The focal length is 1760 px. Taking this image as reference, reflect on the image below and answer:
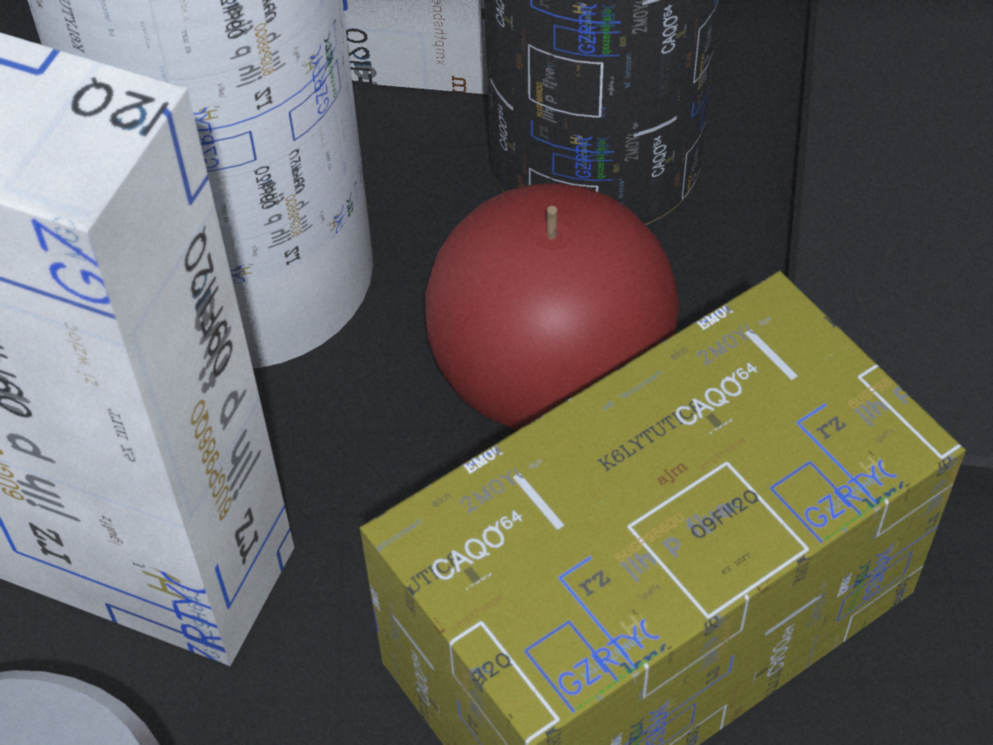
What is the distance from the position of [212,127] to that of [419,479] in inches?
4.62

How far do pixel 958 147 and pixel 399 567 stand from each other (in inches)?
9.68

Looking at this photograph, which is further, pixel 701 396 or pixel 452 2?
pixel 452 2

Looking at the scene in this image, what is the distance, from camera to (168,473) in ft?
1.24

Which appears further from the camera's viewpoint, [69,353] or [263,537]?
[263,537]

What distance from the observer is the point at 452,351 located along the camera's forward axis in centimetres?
46.3

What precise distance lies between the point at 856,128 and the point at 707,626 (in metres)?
0.22

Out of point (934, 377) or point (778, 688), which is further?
point (934, 377)

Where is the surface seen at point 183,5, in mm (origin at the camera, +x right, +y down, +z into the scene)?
(-70, -82, 396)

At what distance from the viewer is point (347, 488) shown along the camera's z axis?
1.598 feet

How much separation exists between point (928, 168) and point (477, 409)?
164 millimetres

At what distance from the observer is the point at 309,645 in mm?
460

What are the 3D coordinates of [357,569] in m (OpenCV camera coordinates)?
(-0.037, 0.053, 0.473)

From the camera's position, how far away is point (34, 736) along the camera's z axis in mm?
409

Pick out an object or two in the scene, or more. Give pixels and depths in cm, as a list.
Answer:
- box (664, 538): 39.4 cm

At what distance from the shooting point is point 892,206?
52.5 cm

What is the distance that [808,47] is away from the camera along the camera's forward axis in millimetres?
566

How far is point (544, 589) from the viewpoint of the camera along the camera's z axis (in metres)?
0.39
